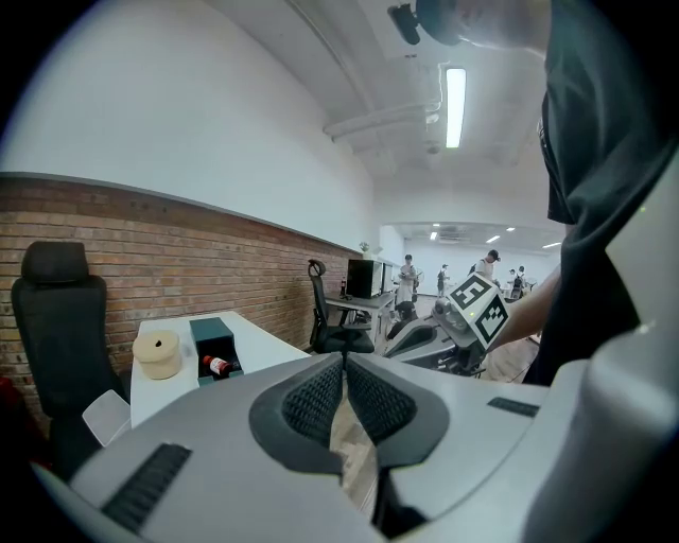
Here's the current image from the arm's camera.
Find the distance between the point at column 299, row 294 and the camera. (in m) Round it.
The point at column 299, row 294 sits about 1.7 m away.
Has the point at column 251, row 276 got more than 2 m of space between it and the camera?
no
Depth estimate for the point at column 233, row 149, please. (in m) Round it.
Roughly 0.8 m.
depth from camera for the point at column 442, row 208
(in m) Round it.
It's about 2.6 m away.
